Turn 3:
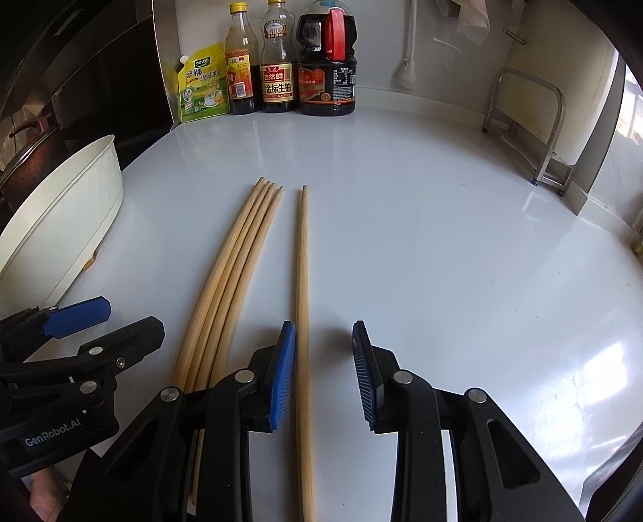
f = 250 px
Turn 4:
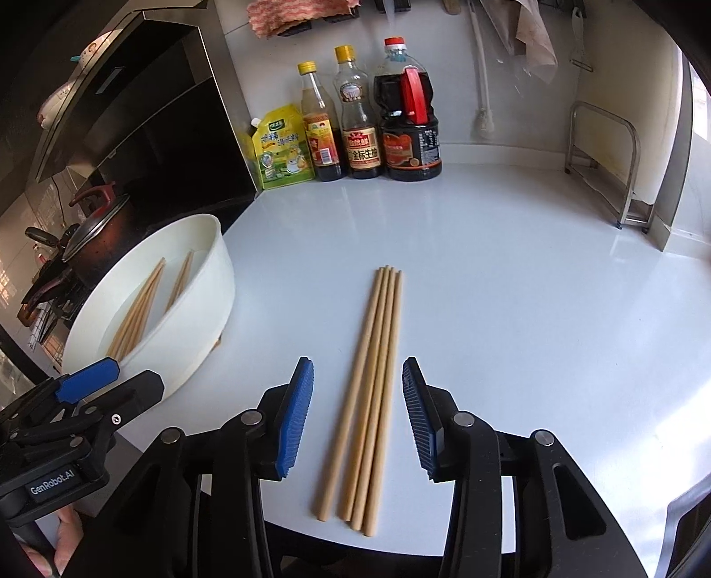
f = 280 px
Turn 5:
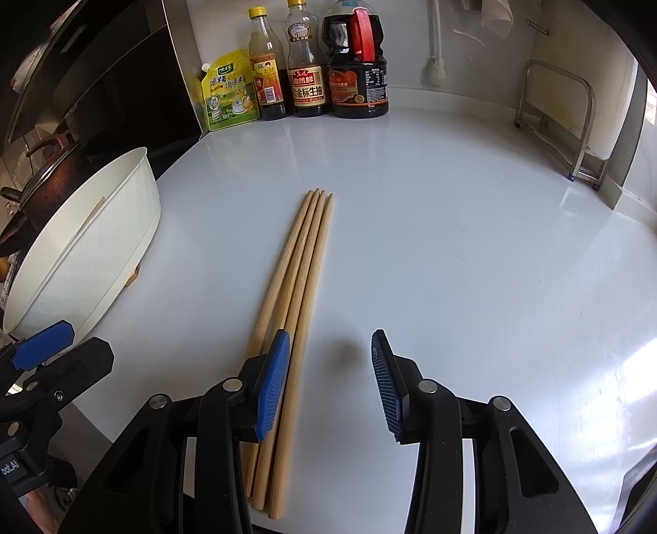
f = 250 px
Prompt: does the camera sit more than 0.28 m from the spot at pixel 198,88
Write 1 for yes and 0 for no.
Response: 1

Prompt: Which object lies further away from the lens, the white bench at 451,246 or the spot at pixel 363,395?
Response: the white bench at 451,246

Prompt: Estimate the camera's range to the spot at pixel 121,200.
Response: 0.149 m

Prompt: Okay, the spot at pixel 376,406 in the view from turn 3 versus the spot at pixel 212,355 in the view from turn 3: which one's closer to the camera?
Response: the spot at pixel 376,406 in the view from turn 3

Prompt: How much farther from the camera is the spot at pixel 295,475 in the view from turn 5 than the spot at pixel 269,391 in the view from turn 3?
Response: 0.023 m

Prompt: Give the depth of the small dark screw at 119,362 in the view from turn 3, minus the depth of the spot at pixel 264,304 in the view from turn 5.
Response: -0.079 m

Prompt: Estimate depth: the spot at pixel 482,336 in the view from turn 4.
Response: 0.208 m

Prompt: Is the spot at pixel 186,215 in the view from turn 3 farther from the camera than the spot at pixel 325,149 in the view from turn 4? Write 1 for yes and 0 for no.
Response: 0

